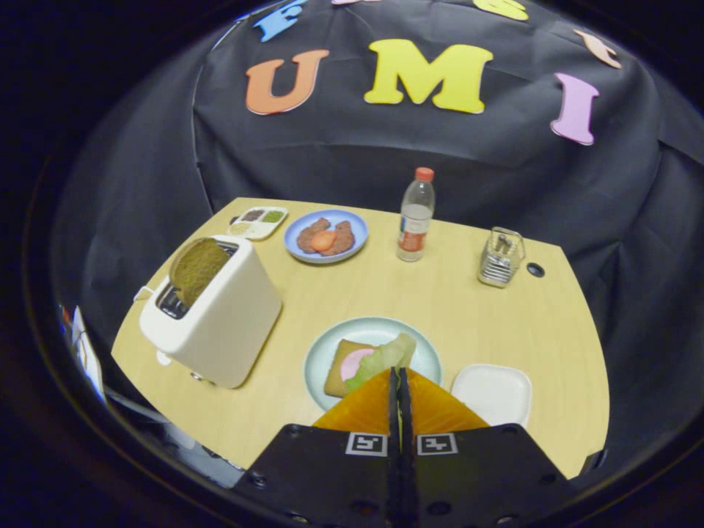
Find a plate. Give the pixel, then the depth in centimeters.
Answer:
(323, 359), 33.3 centimeters

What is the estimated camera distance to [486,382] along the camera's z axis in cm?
28.0

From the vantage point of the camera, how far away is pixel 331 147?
68.1cm

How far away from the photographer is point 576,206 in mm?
517

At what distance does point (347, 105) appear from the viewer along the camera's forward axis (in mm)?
569

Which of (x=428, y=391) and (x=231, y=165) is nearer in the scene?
(x=428, y=391)

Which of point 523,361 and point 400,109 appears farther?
point 400,109

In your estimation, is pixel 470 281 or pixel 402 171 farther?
pixel 402 171

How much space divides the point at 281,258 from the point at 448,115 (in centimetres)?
64.3

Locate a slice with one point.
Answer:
(196,268)

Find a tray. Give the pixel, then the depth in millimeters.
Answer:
(495, 392), 261 millimeters

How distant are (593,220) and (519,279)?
0.524 m

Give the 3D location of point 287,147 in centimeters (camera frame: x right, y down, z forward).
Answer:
(-24.7, -45.0, 69.8)

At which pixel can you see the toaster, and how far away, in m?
[220,323], 0.265 m

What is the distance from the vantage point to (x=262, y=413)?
0.869 ft

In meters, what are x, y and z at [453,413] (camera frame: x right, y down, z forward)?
(0.040, 0.076, 0.076)

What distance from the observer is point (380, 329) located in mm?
371

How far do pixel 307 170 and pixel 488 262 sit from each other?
659 mm

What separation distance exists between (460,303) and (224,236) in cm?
45.3

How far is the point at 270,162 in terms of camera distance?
0.741 meters

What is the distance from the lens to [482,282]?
46.0 cm
